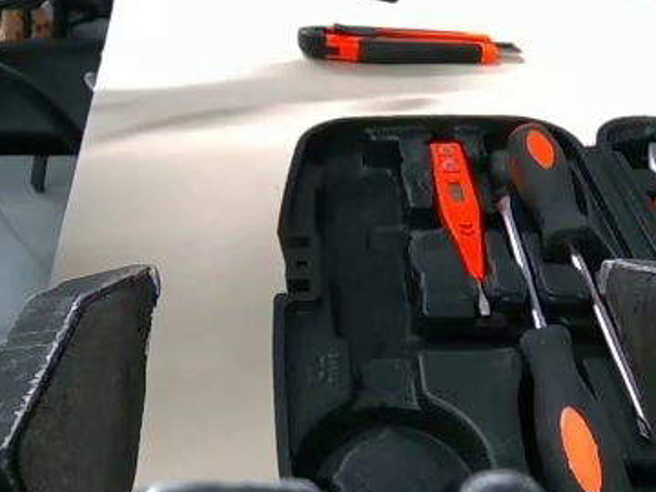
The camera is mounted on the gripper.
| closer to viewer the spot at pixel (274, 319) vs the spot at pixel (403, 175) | The spot at pixel (274, 319) |
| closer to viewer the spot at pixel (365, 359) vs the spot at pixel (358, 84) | The spot at pixel (365, 359) |
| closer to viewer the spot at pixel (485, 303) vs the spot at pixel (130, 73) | The spot at pixel (485, 303) |
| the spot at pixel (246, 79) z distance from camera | 48.3 cm |
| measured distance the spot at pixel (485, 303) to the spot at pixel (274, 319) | 8.2 cm |
